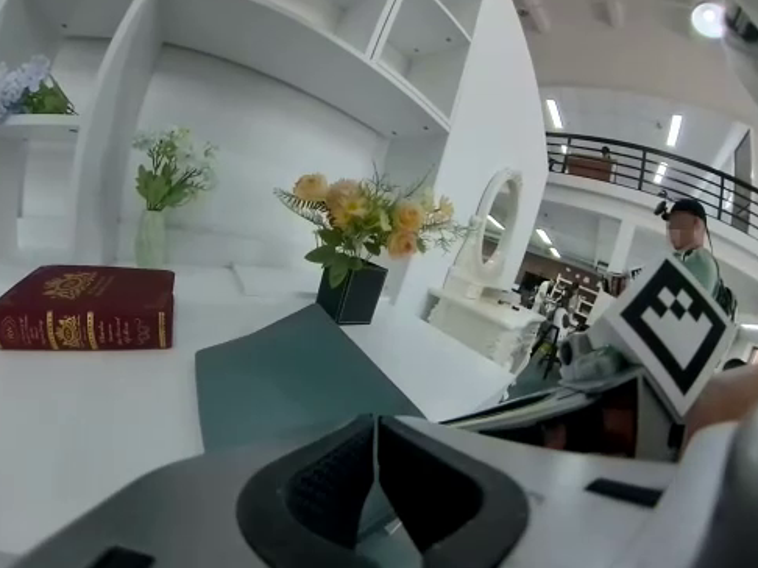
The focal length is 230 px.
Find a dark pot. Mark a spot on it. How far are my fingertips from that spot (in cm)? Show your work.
Where the fingertips would meet: at (389, 406), depth ≈ 11.0 cm
Dark pot: at (350, 303), depth ≈ 42.2 cm
Forward = object depth - fingertip depth = 42.2 - 11.0 = 31.2 cm
Right of the fingertips ≈ -5.1 cm
Down from the fingertips ≈ -4.3 cm
Straight-line distance = √(forward² + right² + down²) = √(31.2² + (-5.1)² + (-4.3)²) = 31.9 cm
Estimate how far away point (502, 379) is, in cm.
40.2
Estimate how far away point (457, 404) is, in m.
0.294
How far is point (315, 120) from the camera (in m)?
0.558
